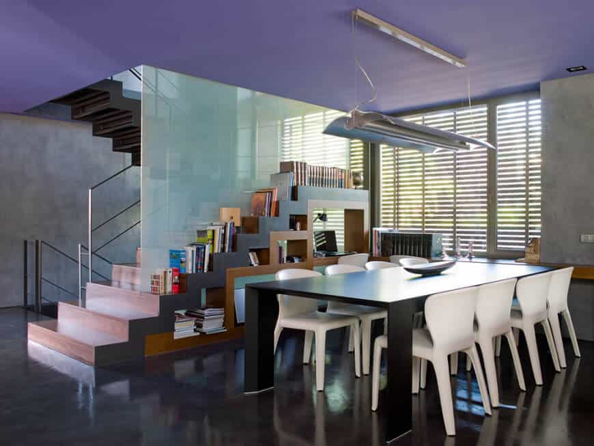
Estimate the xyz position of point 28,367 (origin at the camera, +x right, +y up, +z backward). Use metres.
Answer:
(-2.22, -1.20, -4.28)

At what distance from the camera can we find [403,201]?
7.23 m

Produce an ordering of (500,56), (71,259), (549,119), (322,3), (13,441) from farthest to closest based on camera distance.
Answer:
(71,259) > (549,119) > (500,56) > (322,3) > (13,441)

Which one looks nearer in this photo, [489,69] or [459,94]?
[489,69]

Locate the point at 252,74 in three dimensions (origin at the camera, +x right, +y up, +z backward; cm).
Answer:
(-45, 153, -534)

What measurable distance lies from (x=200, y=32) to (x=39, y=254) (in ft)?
14.7

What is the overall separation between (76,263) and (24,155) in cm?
177

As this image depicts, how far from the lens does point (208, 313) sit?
505 centimetres

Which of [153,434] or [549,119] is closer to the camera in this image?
[153,434]

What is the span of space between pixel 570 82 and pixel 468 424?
4.07 m

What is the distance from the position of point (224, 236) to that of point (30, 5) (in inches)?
105

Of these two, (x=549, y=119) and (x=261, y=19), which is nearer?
(x=261, y=19)

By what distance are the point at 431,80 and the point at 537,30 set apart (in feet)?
4.96

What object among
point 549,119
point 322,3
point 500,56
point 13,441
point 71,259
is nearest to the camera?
point 13,441

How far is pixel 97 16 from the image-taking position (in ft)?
12.5

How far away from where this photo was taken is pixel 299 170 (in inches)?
247

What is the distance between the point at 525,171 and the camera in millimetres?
6113

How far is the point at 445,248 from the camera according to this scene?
22.2ft

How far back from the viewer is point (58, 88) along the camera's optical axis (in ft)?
19.0

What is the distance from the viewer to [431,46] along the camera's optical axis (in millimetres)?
4309

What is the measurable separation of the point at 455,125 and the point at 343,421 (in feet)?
15.4

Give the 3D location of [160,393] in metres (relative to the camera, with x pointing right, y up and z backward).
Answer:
(-0.95, -1.20, -3.63)

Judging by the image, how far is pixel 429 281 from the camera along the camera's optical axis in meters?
3.99
